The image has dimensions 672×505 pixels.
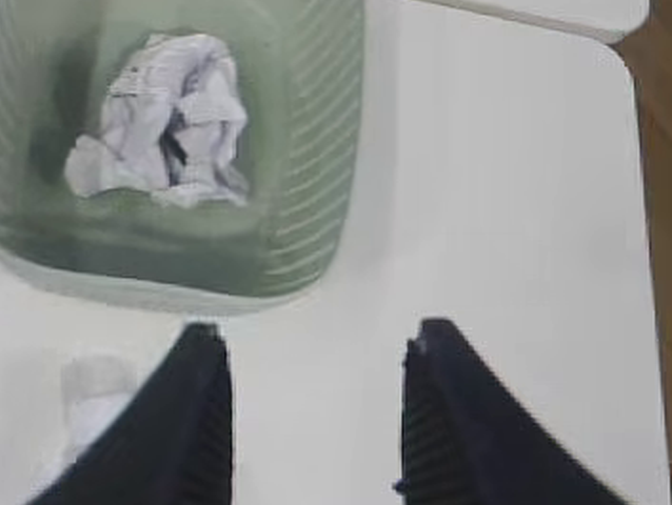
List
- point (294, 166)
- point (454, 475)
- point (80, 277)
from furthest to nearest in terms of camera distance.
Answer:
point (294, 166)
point (80, 277)
point (454, 475)

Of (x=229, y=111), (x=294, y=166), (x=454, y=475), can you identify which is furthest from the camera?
(x=294, y=166)

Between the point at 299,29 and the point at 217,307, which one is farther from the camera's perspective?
the point at 299,29

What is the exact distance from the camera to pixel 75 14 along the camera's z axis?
1.506 feet

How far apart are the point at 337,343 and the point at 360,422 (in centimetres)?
3.8

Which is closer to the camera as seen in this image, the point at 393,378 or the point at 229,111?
the point at 229,111

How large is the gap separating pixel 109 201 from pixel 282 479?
0.496 feet

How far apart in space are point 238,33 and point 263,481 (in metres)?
0.225

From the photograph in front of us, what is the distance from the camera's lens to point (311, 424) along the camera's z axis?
0.449 meters

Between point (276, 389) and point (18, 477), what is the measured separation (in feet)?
0.387

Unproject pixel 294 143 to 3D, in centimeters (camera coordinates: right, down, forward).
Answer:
(-2.1, -5.5, 46.7)

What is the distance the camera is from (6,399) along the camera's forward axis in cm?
41.2

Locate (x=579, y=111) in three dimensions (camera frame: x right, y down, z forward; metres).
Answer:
(0.142, -0.082, 0.540)

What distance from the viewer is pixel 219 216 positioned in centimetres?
45.6

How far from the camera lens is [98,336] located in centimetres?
42.9

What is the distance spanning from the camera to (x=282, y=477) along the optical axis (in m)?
0.439

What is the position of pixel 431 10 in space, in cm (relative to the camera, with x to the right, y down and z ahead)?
(5.5, -13.9, 52.7)

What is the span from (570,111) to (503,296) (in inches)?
4.80

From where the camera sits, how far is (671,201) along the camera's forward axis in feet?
4.521

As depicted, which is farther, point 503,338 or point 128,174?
point 503,338

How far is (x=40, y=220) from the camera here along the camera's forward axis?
42.9 cm

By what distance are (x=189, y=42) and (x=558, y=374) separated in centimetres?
25.2

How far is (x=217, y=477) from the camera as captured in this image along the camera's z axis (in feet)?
0.336
